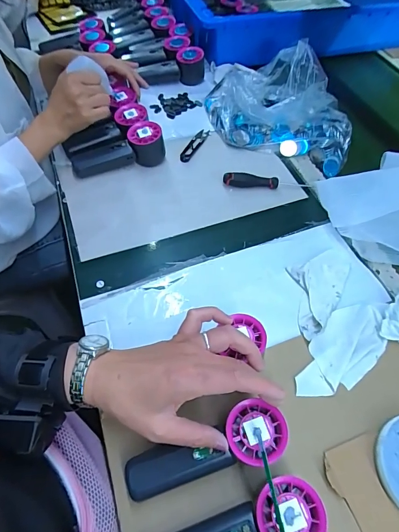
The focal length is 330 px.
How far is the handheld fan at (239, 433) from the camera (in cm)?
31.3
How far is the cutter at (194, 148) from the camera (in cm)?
61.2
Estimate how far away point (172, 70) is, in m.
0.678
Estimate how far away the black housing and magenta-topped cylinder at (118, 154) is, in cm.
55.6
